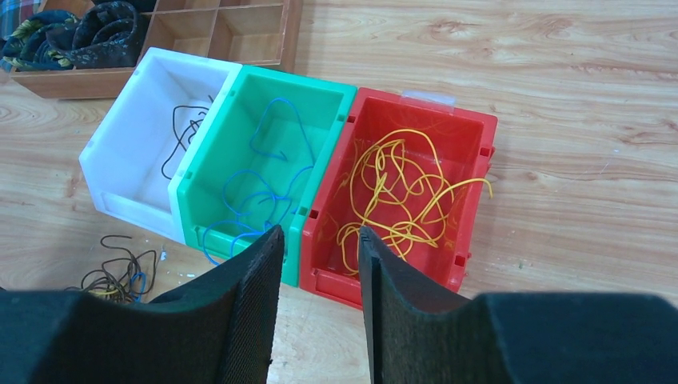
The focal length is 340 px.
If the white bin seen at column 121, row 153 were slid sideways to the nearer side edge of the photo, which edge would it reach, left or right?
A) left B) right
A
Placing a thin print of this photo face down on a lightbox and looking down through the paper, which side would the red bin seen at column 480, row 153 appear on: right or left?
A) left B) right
A
